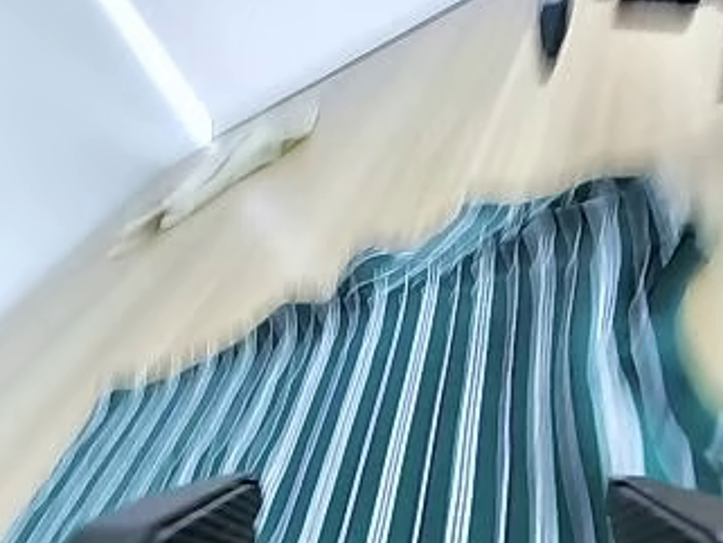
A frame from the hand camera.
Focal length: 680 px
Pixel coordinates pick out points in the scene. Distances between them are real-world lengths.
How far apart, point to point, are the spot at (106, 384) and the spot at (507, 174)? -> 31.9 cm
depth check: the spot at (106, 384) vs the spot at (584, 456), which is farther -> the spot at (106, 384)
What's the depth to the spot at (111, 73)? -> 122.1 cm
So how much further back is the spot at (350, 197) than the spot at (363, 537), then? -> 34.8 cm
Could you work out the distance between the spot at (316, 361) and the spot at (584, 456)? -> 18.8 cm
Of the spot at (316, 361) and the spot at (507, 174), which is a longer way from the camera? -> the spot at (507, 174)
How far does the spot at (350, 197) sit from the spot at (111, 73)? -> 78.4 cm
